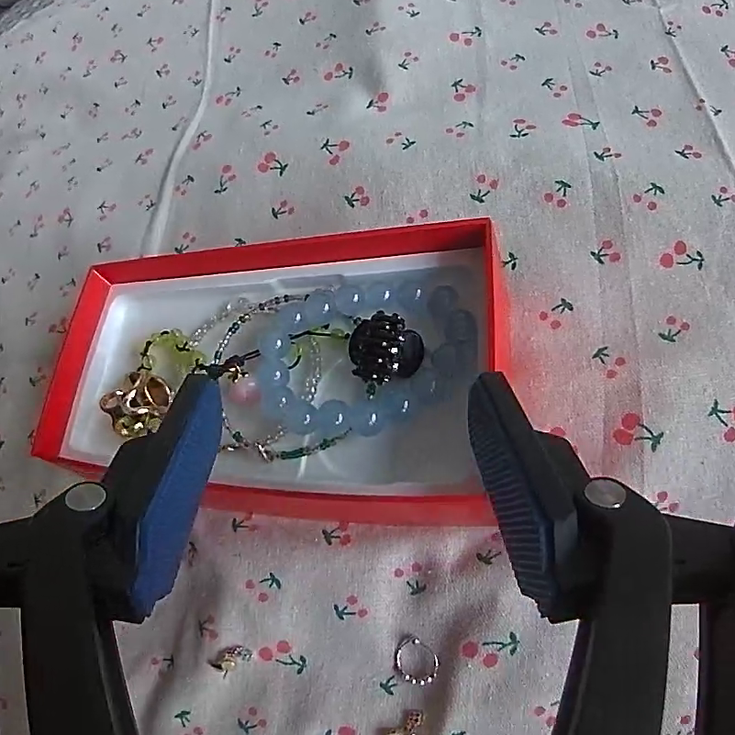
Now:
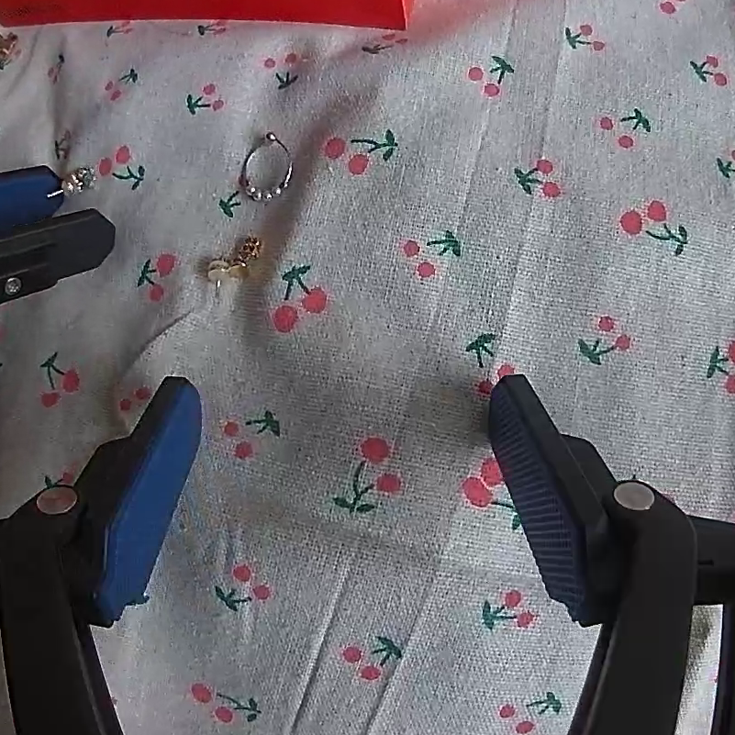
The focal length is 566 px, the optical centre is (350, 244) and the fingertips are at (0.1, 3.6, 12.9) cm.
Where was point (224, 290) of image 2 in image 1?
out of view
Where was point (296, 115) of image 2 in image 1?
[431, 617]
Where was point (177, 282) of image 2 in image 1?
out of view
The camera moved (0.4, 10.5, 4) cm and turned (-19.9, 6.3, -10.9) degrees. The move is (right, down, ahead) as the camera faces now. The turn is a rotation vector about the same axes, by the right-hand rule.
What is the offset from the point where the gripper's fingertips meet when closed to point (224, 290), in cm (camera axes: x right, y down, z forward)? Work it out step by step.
Same point in image 1: out of view, so can't triangulate
Depth: about 14.6 cm
Right of the camera = (x - centre x) * depth / focal length = (224 - 350) * 14.6 / 566 = -3.3 cm
Down from the camera = (y - centre y) * depth / focal length = (290 - 244) * 14.6 / 566 = 1.2 cm
Offset = (right, down, depth) - fingertips = (-3.3, 1.2, 14.6) - (0.1, 3.6, 12.9) = (-3.4, -2.4, 1.7) cm
If I closed now, would that point be between the fingertips? no
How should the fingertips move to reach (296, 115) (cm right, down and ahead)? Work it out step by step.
Same point in image 1: (431, 617)
Lens distortion: too large to triangulate
Depth: about 15.8 cm
Right of the camera = (x - centre x) * depth / focal length = (296 - 350) * 15.8 / 566 = -1.5 cm
Down from the camera = (y - centre y) * depth / focal length = (115 - 244) * 15.8 / 566 = -3.6 cm
Offset = (right, down, depth) - fingertips = (-1.5, -3.6, 15.8) - (0.1, 3.6, 12.9) = (-1.6, -7.2, 2.9) cm
If I closed now, would that point be between the fingertips? no
